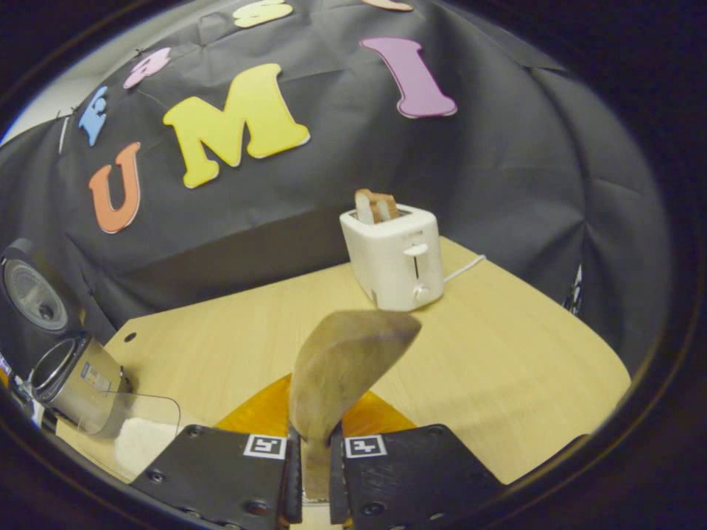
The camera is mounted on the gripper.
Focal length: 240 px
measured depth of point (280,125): 442 millimeters
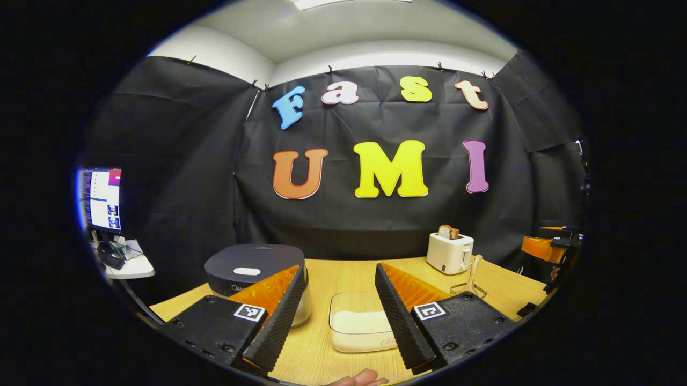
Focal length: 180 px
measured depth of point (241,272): 227 millimeters
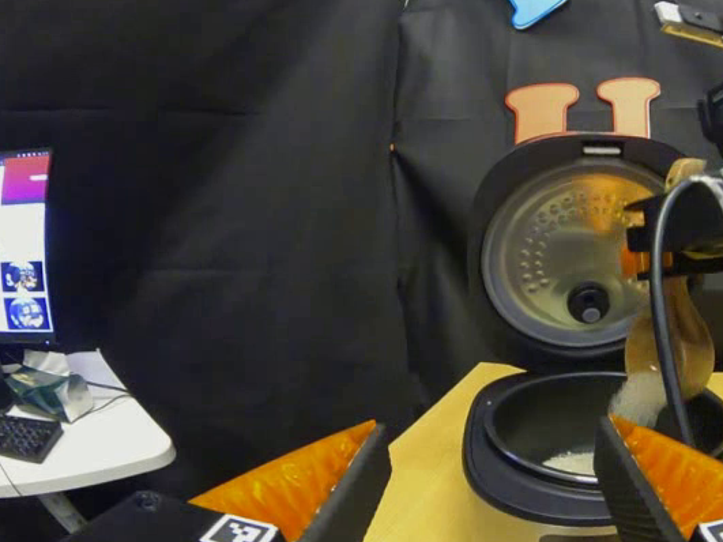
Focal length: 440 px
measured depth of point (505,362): 386 millimeters
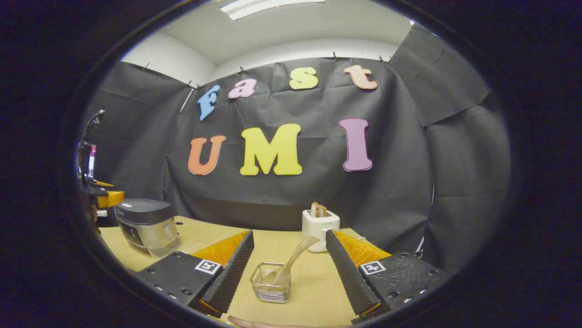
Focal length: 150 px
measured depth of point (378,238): 621 millimeters
